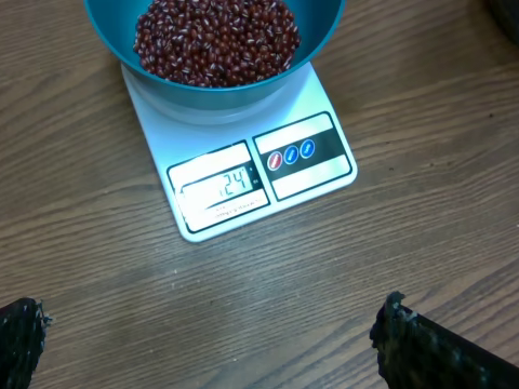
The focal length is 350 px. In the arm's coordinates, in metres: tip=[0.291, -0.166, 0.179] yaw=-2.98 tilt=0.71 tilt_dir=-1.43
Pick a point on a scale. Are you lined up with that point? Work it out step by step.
Scale: at (244, 178)
Spot straight below the gripper: (207, 298)
Error right in the image: about 0.027 m
Error up in the image: about 0.091 m
Image right, in the arm's axes = (cos(yaw), sin(yaw)) = (cos(-2.98), sin(-2.98)) = (-0.987, -0.161)
Image up, in the arm's axes = (-sin(yaw), cos(yaw)) = (0.161, -0.987)
Move = error right * image right + error up * image up = 0.027 * (-0.987, -0.161) + 0.091 * (0.161, -0.987) = (-0.012, -0.094) m
New position = tip + move = (0.291, -0.166) + (-0.012, -0.094) = (0.279, -0.260) m
Distance to move = sqrt((-0.012)^2 + (-0.094)^2) = 0.095 m
Lined up (within 0.02 m)? 0.095 >= 0.02, so no
